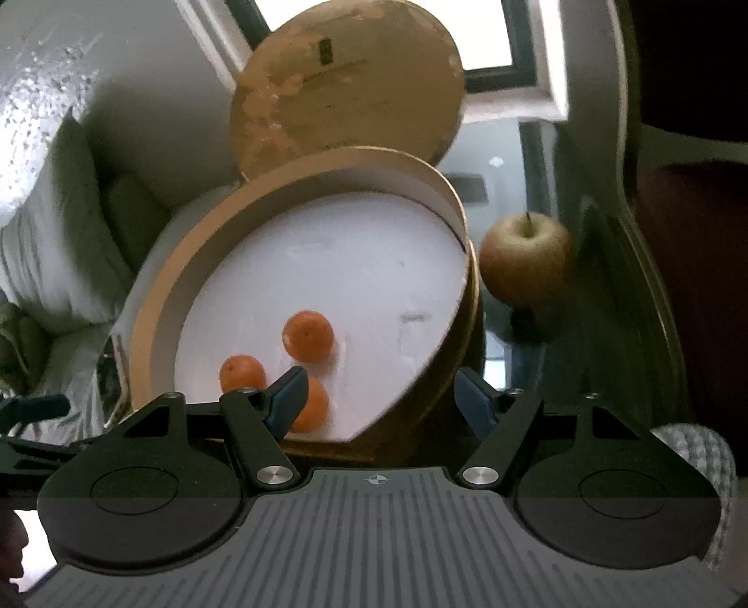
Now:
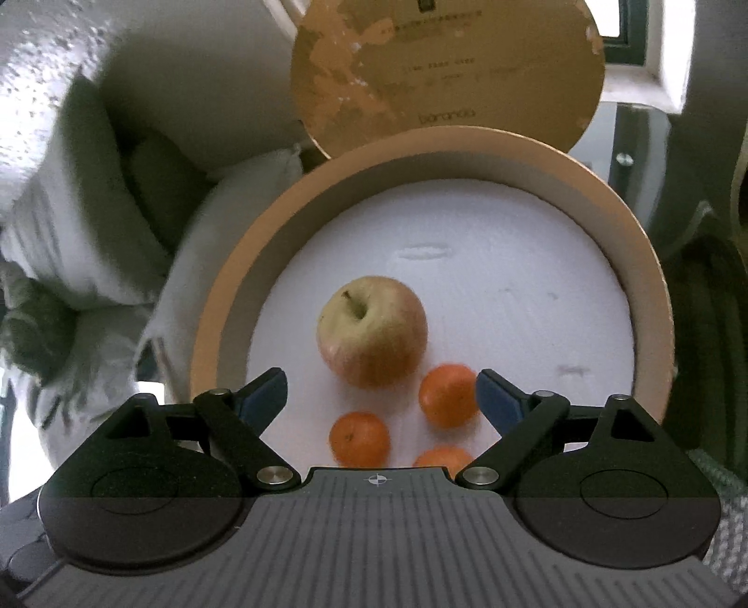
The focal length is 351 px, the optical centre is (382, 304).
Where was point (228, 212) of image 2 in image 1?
[180, 234]
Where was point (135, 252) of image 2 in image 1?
[106, 272]
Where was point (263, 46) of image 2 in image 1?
[213, 98]
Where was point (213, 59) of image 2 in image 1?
[176, 109]
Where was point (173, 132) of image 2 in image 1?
[143, 170]
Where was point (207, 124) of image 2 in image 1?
[170, 165]
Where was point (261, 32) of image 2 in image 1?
[212, 87]
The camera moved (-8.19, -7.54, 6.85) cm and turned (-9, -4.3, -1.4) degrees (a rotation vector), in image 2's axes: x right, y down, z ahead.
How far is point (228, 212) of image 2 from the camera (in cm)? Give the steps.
Same point in image 1: (180, 234)
Lens distortion: too large to triangulate
Depth by eye ≈ 41.3 cm
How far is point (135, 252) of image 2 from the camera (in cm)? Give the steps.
Same point in image 1: (106, 272)
Lens distortion: too large to triangulate
Depth by eye ≈ 49.6 cm
